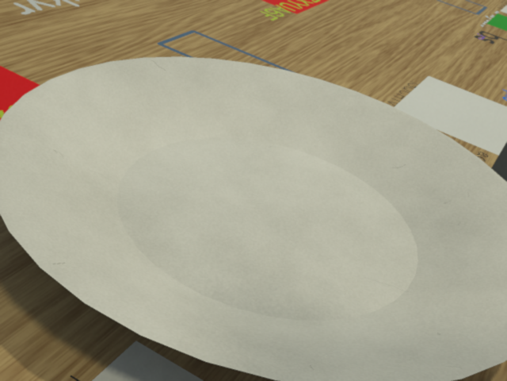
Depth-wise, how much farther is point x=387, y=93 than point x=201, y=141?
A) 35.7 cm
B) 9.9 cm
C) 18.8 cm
B)
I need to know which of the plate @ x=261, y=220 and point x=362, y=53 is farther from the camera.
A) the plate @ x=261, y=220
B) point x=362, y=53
B)
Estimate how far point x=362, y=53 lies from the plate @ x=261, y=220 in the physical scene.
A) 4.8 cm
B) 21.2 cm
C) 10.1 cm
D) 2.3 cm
B)
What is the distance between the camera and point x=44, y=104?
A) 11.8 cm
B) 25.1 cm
B)
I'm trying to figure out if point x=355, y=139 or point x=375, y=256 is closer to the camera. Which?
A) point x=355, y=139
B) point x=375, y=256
B)
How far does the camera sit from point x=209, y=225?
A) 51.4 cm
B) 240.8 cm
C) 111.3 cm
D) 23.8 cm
D)
